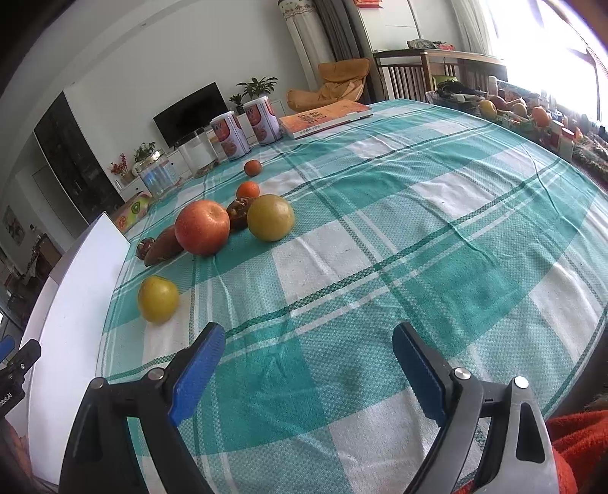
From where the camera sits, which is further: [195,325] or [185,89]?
[185,89]

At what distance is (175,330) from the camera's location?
0.20 metres

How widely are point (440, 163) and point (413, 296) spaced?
8.46 inches

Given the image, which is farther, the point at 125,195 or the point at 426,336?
the point at 125,195

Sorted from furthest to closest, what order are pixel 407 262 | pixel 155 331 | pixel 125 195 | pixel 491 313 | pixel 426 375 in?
pixel 125 195, pixel 155 331, pixel 407 262, pixel 491 313, pixel 426 375

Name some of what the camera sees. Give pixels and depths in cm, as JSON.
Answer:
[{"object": "red apple", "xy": [201, 226], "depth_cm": 22.9}, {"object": "greenish pear", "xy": [270, 217], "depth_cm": 22.1}, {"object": "yellow fruit", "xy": [157, 299], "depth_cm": 19.5}]

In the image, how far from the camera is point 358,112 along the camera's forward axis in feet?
1.50

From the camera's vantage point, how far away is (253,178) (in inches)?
15.43

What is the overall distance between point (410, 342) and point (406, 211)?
16.1cm

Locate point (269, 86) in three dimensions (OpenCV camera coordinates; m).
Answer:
(-0.454, -2.054, 2.159)

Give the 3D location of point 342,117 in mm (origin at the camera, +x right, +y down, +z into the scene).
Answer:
(80, -328, 457)

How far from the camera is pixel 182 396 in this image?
63 millimetres

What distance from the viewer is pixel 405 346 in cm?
9.7

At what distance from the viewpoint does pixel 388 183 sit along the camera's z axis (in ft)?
0.85

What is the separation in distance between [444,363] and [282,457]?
11.0cm

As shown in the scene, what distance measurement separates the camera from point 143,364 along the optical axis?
0.18m

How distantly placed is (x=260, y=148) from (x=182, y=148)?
201 mm

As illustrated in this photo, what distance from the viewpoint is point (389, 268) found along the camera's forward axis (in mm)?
179
